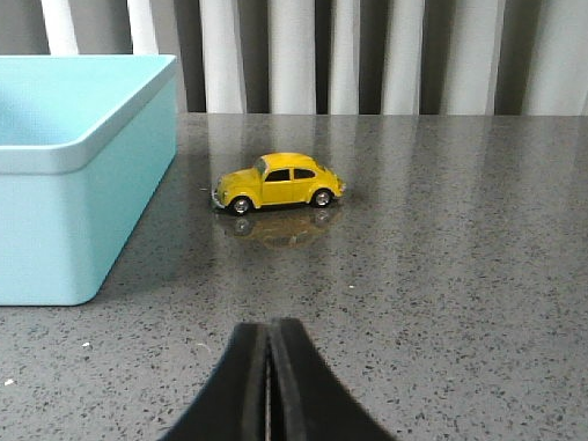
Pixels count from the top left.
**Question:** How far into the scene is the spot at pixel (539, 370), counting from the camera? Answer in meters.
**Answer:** ~0.297 m

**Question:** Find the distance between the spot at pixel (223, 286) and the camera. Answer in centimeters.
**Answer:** ~37.4 cm

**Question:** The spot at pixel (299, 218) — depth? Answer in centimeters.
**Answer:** ~47.1 cm

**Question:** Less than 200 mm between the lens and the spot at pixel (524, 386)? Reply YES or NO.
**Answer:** NO

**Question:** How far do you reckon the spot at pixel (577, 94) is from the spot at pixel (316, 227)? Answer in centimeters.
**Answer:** ~46.9 cm

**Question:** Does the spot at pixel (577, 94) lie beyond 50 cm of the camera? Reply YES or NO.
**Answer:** YES

